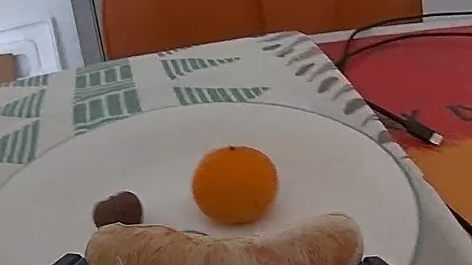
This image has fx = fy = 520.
If the image is turned a quarter turn counterclockwise, does the brown fruit at (122, 207) end up higher or lower than the small orange at (234, 185)?
Answer: lower
After rotating the picture a whole turn, is the brown fruit at (122, 207) on the right or left of the small orange at (234, 185)?
Answer: left
